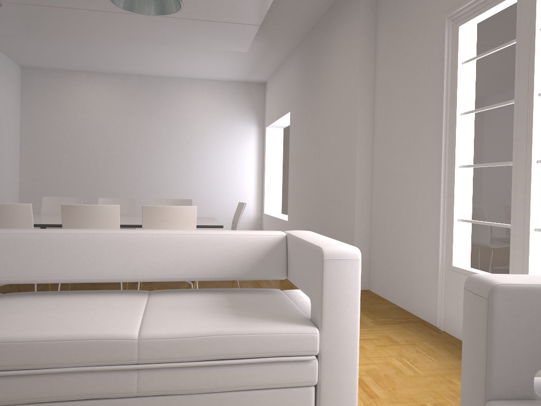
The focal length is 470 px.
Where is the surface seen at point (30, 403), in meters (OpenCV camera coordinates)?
(-0.92, 0.80, 1.79)

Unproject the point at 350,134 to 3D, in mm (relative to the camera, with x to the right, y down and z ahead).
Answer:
(910, -672, 5326)

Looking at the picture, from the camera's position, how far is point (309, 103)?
705 centimetres

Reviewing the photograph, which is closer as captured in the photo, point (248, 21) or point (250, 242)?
point (250, 242)

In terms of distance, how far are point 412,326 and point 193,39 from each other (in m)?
5.28

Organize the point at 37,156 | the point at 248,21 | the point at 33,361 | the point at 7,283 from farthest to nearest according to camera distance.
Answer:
the point at 37,156 > the point at 248,21 > the point at 7,283 > the point at 33,361

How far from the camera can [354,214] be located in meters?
5.15

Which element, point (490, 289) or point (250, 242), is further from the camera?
point (250, 242)

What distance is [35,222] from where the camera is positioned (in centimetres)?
442

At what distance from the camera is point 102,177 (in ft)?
33.2

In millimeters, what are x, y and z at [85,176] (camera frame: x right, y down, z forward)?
(-3973, -362, 10049)

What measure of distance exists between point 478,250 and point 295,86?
520 cm

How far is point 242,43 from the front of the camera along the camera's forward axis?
7225 mm

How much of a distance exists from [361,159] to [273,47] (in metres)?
3.68

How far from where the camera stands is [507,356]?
1.39 m

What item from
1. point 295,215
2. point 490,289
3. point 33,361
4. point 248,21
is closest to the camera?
point 490,289

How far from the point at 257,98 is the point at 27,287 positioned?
6995 mm

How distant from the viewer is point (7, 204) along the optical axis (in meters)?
3.83

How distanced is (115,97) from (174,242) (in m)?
8.48

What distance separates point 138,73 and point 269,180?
3656mm

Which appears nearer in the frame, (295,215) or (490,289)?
(490,289)

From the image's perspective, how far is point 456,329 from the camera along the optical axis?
11.6 feet

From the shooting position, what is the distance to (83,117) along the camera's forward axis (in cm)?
1002
